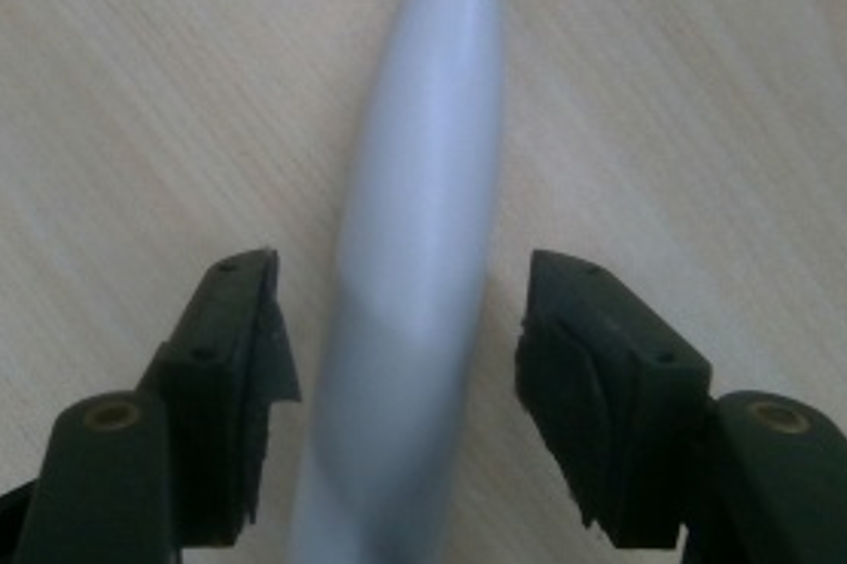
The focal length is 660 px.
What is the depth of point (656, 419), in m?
0.07
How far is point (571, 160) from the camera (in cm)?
13.0
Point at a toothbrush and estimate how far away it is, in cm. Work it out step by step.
Position in the image: (376, 480)
Edge pixels: (339, 247), (483, 269)
Apparent span = sqrt((483 - 339)^2 + (269 - 247)^2) = 146 px
True span: about 2.6 cm
Depth = focal length * true span / apparent span = 660 * 2.6 / 146 = 11.8 cm
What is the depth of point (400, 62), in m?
0.12
